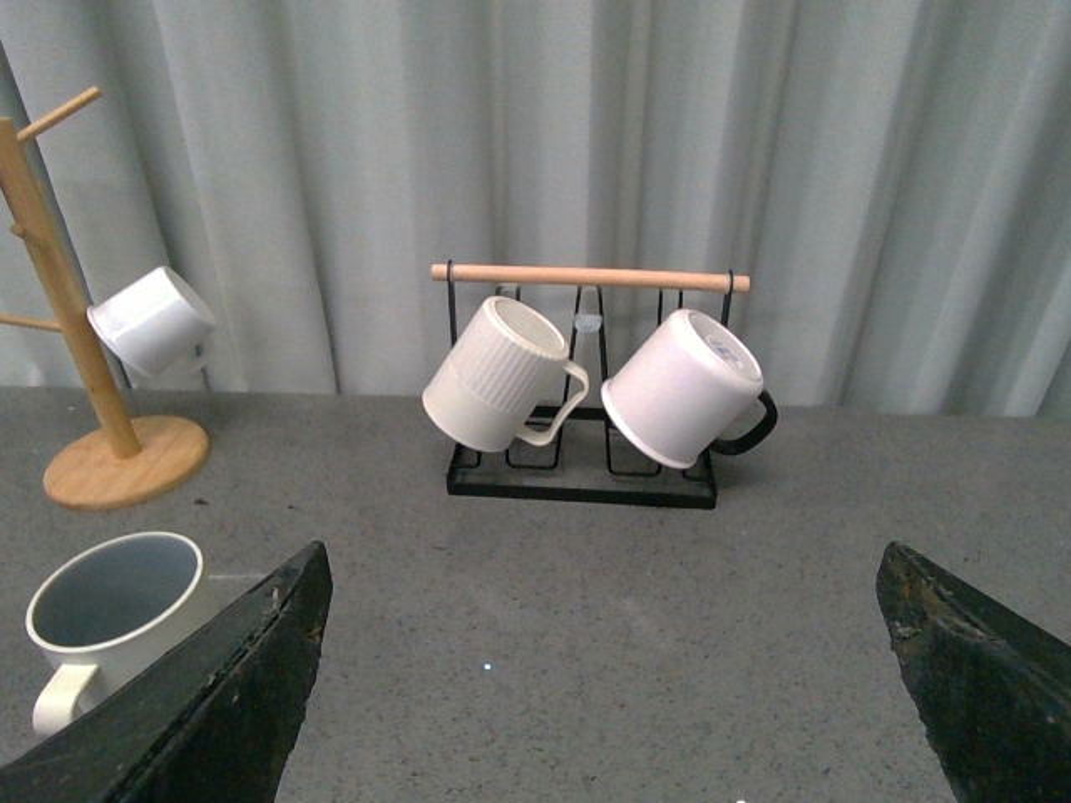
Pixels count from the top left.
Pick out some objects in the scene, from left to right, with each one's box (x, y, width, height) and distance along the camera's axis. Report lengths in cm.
- wooden mug tree: [0, 87, 209, 423]; 58.7 cm
- white mug: [25, 532, 196, 204]; 37.3 cm
- white mug: [87, 266, 129, 112]; 52.3 cm
- white mug: [422, 296, 167, 156]; 48.9 cm
- black dish rack: [433, 263, 303, 247]; 60.4 cm
- white mug: [601, 309, 175, 159]; 45.9 cm

